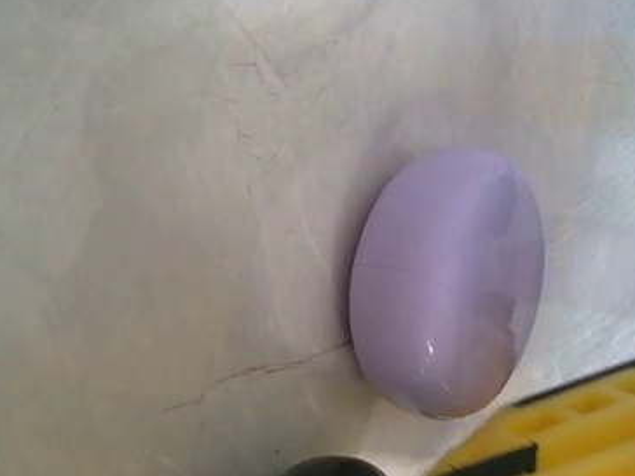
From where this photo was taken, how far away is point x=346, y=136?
11.3 cm.
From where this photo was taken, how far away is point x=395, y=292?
10.7 cm.
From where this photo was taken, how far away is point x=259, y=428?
10.5 cm.
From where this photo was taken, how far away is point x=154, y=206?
8.4 cm.
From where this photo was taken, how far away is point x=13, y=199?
7.0 cm.
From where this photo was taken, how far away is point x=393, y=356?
10.9 cm.
